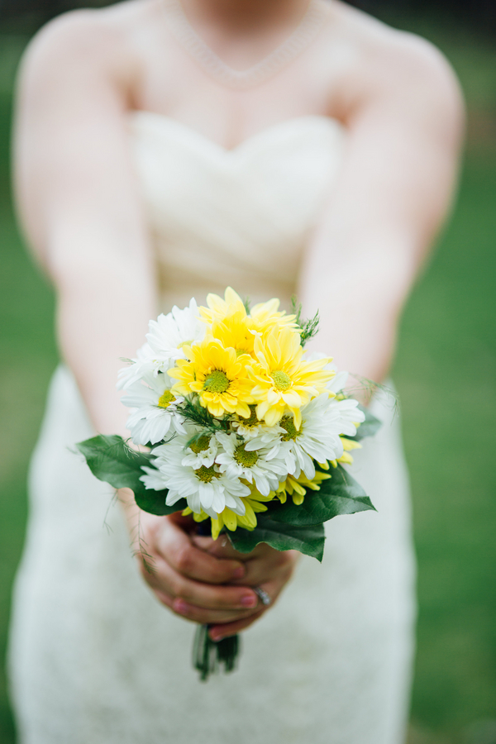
Between the bridal bouquet @ 236,433 and the surface at 401,176, the object deeper in the scene is the surface at 401,176.
The distance from the camera to the surface at 106,232 is 41 inches.
The estimated distance from the surface at 190,486 to the bridal bouquet @ 236,433 is 2 inches.
The estimated depth of the surface at 314,452 from the camera is 28 inches.
In camera coordinates, the surface at 190,486 has a depth of 28 inches.
A string stretched from the surface at 401,176 to the surface at 106,232 would measure 13 inches.
